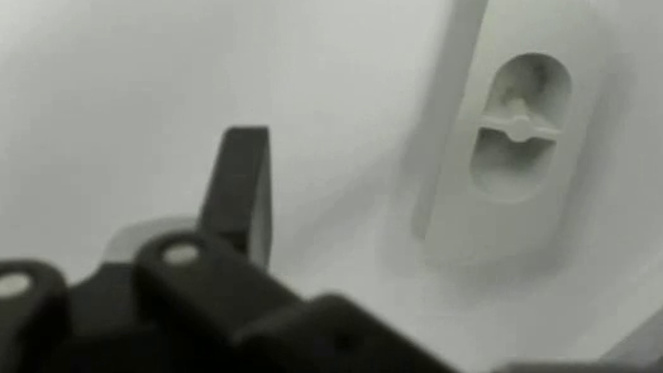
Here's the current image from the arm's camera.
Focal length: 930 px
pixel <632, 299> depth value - 28.0 cm
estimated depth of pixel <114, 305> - 11.4 cm
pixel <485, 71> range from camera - 23.5 cm
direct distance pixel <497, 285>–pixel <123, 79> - 12.6 cm
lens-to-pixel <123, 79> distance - 25.9 cm
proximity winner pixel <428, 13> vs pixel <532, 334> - Pixel <428, 13>
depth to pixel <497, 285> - 28.2 cm
